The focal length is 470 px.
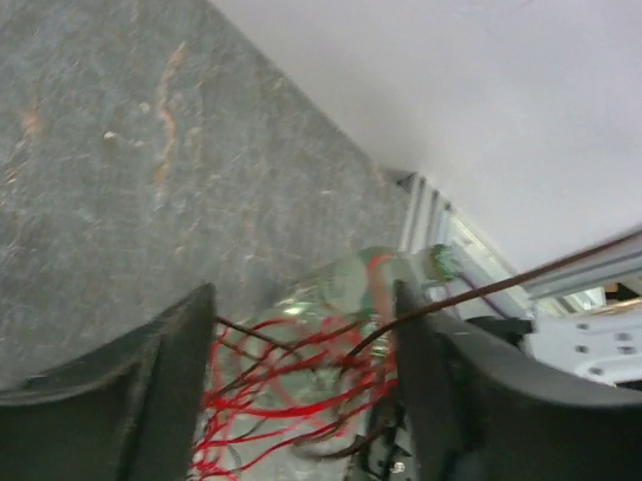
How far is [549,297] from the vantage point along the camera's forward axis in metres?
0.75

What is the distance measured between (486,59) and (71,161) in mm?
444

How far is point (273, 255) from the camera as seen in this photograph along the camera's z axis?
0.44 metres

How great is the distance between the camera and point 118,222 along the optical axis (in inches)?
13.67

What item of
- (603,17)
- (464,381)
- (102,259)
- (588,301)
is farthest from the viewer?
(588,301)

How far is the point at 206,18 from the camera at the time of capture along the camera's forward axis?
49.3 centimetres

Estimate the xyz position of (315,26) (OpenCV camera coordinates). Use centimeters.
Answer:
(-0.7, -25.2, 54.2)

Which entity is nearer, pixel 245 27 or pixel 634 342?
pixel 634 342

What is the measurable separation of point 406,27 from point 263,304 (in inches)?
13.77

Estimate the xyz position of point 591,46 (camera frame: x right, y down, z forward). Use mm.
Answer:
(286, -205, 490)

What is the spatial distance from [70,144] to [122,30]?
0.14 meters

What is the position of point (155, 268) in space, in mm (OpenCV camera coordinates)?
(-128, 22, 354)

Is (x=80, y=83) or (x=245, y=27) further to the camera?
(x=245, y=27)

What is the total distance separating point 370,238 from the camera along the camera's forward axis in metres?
0.55

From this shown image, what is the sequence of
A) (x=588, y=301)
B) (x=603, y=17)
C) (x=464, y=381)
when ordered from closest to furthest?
1. (x=464, y=381)
2. (x=603, y=17)
3. (x=588, y=301)

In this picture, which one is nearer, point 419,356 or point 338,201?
point 419,356

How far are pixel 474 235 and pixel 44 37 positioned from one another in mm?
605

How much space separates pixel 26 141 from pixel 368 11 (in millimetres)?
377

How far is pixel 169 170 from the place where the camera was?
0.39 metres

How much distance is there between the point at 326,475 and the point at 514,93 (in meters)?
0.46

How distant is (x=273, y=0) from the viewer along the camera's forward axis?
20.85 inches

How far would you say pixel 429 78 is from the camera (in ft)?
1.84

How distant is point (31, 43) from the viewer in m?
0.35
